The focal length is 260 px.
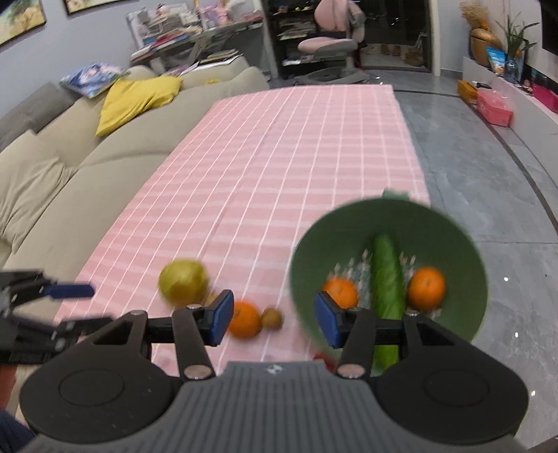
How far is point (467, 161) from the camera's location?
101.8 cm

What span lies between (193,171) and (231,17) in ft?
8.136

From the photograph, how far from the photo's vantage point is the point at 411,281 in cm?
25.9

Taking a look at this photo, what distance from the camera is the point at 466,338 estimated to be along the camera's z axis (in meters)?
0.166

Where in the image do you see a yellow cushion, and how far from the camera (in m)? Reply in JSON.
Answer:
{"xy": [136, 98], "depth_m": 1.066}

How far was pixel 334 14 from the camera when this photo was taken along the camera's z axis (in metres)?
1.507

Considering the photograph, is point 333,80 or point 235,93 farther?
point 333,80

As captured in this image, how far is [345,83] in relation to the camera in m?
1.826

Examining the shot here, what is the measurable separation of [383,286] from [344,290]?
41mm

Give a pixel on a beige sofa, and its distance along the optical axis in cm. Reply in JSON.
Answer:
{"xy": [70, 157], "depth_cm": 90.6}

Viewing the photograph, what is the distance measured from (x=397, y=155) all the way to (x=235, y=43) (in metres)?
2.619

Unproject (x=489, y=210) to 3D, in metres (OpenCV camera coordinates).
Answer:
(0.875, -0.098, 0.800)

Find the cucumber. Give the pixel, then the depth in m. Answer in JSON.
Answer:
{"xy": [385, 279], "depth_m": 0.256}

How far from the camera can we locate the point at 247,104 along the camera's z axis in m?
0.825

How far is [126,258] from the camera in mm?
429

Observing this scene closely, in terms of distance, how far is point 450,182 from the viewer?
3.112 feet

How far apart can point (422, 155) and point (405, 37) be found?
310.3cm

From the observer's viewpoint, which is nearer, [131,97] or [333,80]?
[131,97]

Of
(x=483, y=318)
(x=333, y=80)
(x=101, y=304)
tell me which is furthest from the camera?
(x=333, y=80)

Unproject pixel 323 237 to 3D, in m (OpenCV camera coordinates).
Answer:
(0.052, 0.003, 0.285)
